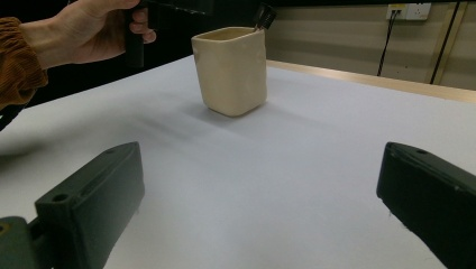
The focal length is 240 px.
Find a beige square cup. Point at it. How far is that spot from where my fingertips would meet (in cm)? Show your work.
Where the fingertips would meet: at (256, 152), depth ≈ 11.2 cm
Beige square cup: at (228, 47), depth ≈ 29.9 cm
Ahead = object depth − fingertip depth = 29.9 − 11.2 = 18.7 cm
Right of the fingertips ≈ -2.0 cm
Down from the fingertips ≈ -11.5 cm
Total distance = √(ahead² + right² + down²) = √(18.7² + (-2.0)² + (-11.5)²) = 22.0 cm
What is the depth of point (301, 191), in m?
0.224
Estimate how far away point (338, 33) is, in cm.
136.6
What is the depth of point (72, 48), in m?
0.300
